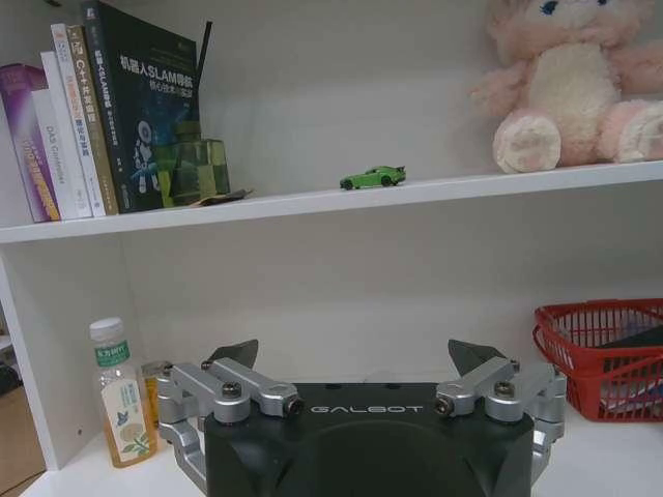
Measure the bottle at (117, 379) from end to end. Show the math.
True size ≈ 20.5 cm
Edge pixels: (104, 320), (136, 461)
Size in the image = √((136 - 104)² + (461 - 320)²) = 145 px
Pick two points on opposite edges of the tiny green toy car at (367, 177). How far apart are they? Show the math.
True size ≈ 7.9 cm
Edge pixels: (340, 180), (405, 174)
Size in the image = √((405 - 340)² + (180 - 174)²) = 65 px
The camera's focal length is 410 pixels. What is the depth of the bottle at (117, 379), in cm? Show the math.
Distance = focal length × true size / size in the image = 410 × 20.5 / 145 = 58.0 cm
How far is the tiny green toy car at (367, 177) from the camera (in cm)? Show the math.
Distance = focal length × true size / size in the image = 410 × 7.9 / 65 = 49.8 cm
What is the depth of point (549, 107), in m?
0.50
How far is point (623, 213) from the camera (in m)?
0.64
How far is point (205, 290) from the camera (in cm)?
75.2
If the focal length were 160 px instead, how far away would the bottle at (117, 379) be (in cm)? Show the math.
Distance = focal length × true size / size in the image = 160 × 20.5 / 145 = 22.6 cm
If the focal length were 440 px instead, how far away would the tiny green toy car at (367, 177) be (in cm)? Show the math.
Distance = focal length × true size / size in the image = 440 × 7.9 / 65 = 53.5 cm
